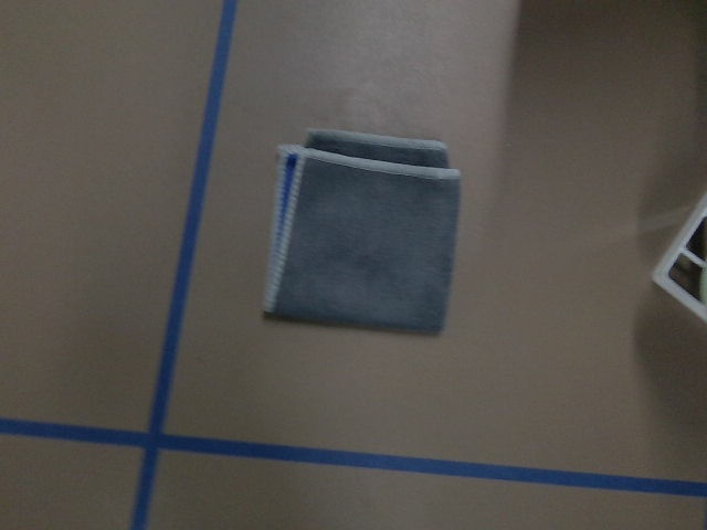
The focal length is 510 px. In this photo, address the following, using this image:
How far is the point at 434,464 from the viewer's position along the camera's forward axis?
1.165 feet

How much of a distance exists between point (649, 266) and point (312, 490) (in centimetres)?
29.3

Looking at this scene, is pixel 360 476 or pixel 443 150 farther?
pixel 443 150

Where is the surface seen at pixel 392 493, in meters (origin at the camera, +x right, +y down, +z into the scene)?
(0.026, 0.158, 0.351)

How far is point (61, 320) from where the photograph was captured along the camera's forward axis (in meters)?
0.346

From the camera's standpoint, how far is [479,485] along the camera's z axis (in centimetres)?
35.6

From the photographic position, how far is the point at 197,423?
1.136 feet

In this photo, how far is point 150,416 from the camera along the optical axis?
345 millimetres

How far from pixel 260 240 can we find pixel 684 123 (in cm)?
33.6

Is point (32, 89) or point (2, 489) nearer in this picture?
point (2, 489)

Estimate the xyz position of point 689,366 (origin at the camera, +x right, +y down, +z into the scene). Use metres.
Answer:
(0.247, 0.076, 0.375)

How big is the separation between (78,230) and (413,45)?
0.903 ft

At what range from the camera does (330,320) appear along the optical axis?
0.359 metres

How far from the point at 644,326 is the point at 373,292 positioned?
20.3 centimetres

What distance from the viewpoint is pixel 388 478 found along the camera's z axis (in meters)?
0.352

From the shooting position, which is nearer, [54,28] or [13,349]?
[13,349]

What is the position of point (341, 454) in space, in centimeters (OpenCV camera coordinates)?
(-0.9, 13.2, 35.1)

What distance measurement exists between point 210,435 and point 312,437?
6.9 centimetres

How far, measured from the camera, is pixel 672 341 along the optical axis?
376 mm

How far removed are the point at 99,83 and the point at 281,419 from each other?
0.885ft

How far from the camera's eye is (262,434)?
34.9 centimetres
